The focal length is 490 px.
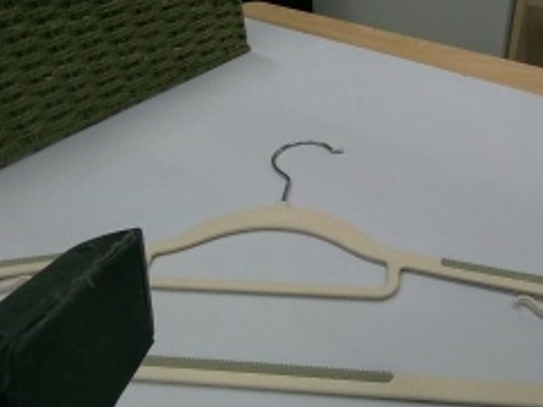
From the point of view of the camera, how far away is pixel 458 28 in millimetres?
1454

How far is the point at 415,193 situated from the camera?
1.047 feet

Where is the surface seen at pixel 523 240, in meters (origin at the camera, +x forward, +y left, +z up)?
(0.270, -0.147, -0.022)

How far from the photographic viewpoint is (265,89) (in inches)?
18.29

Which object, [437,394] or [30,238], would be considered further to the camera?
[30,238]

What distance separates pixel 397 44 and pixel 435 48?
0.147 feet

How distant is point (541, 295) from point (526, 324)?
0.02m

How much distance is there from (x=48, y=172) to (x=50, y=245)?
9.1 centimetres

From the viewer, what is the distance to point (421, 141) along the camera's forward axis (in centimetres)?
36.5

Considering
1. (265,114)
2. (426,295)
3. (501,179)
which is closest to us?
(426,295)

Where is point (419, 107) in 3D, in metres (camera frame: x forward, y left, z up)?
(0.404, -0.125, 0.081)

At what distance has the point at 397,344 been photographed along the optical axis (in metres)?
0.23

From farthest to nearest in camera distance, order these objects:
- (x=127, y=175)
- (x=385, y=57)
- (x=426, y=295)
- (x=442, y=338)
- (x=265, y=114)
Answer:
(x=385, y=57)
(x=265, y=114)
(x=127, y=175)
(x=426, y=295)
(x=442, y=338)

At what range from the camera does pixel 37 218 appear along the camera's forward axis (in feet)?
1.17

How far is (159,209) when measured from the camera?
34.6 cm

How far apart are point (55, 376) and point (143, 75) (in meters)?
0.43

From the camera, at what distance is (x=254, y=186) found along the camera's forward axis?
352 mm

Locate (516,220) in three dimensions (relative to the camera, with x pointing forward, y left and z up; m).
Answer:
(0.284, -0.150, -0.010)

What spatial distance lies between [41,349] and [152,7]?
430mm

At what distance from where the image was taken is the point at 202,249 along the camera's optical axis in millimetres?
309

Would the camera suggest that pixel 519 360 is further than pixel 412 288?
No

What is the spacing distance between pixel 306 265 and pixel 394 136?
0.15 m

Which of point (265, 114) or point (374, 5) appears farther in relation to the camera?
point (374, 5)
